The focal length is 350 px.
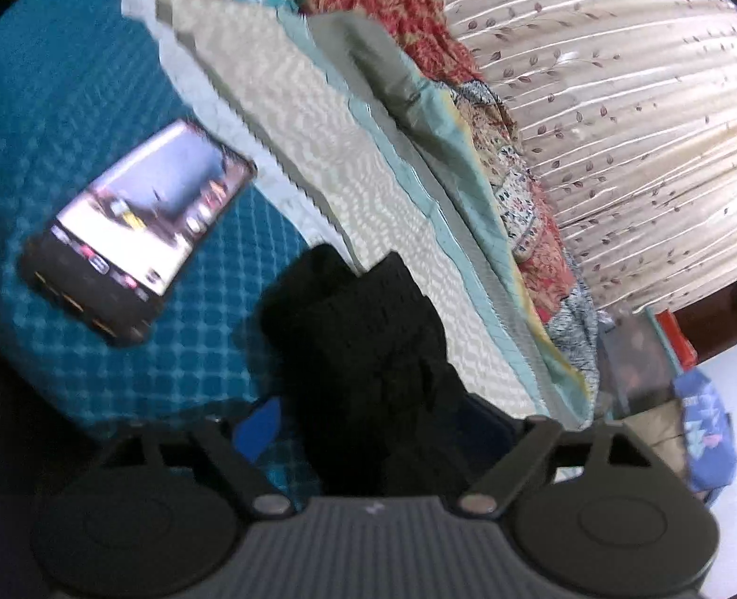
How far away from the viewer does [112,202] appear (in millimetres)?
130

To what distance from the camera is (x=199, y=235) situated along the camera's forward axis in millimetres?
168

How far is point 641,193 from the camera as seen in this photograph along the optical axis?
1.17 m

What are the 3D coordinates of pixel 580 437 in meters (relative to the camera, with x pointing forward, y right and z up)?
(0.077, 0.058, -0.037)

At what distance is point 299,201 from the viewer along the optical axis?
0.26 m

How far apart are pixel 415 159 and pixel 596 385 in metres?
0.99

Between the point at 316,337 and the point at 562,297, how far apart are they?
0.92 meters

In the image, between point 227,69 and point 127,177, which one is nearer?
point 127,177

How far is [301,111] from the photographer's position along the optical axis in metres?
0.34

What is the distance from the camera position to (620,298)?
1464 millimetres

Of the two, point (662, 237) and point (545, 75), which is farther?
point (662, 237)

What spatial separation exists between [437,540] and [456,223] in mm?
658

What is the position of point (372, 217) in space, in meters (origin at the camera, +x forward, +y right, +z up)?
(0.359, 0.004, 0.085)

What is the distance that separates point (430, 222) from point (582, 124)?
1130mm

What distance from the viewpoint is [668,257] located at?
1.26m

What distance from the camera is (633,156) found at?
3.594ft

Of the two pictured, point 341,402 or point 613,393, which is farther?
point 613,393
